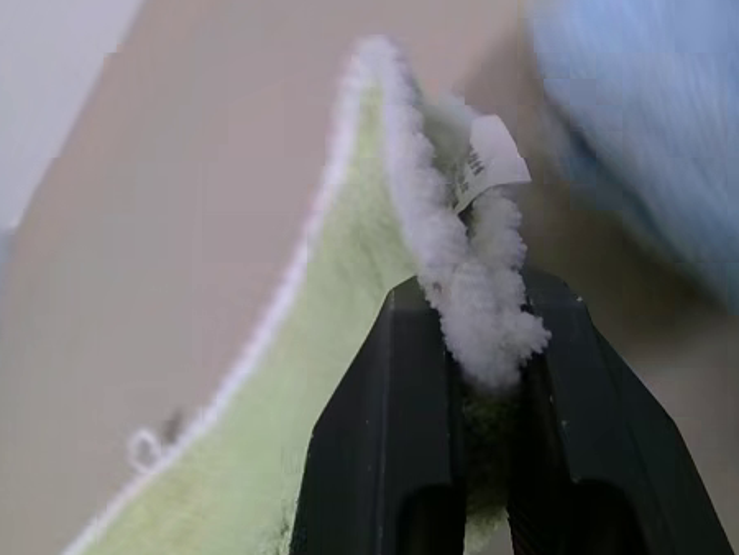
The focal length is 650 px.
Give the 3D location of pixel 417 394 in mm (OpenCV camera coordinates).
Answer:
(5, 11, 63)

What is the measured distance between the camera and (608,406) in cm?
6.3

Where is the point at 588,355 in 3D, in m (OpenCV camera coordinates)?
(0.023, 0.008, 0.067)

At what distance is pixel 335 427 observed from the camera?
6.5 centimetres

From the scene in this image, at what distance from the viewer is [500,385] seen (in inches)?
2.65

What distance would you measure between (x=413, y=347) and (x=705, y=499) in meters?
0.031

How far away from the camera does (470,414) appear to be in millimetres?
68

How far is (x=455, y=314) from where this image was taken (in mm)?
70

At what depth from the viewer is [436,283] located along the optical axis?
75 mm

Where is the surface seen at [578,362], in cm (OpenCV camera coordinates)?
(2.2, 0.9, 6.7)

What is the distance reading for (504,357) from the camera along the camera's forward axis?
0.222 feet

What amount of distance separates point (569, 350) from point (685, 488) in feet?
0.055

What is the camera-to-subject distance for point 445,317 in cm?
7.0

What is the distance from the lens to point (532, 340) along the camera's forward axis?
68 mm
